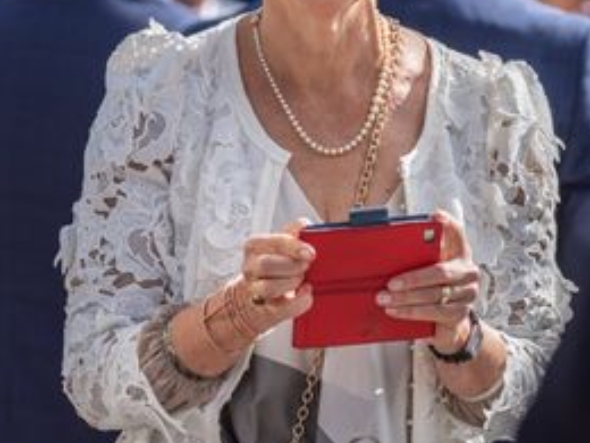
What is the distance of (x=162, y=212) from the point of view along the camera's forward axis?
26.9 feet

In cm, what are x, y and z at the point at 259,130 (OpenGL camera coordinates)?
(-5, 13, -820)

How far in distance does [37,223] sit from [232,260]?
147 centimetres

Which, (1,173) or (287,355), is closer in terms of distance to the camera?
(287,355)

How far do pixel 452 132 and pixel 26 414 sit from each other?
4.49ft

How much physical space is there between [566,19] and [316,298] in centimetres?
147

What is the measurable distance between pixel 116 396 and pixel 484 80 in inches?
31.9

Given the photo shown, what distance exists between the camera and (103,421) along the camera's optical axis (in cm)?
806

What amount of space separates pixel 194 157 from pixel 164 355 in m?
0.41

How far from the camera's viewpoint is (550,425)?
4.47 m

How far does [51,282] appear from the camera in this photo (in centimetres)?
943

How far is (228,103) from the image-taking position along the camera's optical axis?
8272mm

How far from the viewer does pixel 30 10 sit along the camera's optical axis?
9.80 metres

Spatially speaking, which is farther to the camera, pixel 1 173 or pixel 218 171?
pixel 1 173

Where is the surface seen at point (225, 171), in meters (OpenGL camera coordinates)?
(-0.10, 0.07, -8.14)

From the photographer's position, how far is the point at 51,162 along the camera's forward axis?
31.2ft

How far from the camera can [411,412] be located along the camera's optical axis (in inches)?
318

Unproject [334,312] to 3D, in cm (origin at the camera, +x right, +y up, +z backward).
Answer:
(5, -12, -759)

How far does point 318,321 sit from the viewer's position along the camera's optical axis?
7.60 meters

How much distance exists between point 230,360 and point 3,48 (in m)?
1.97
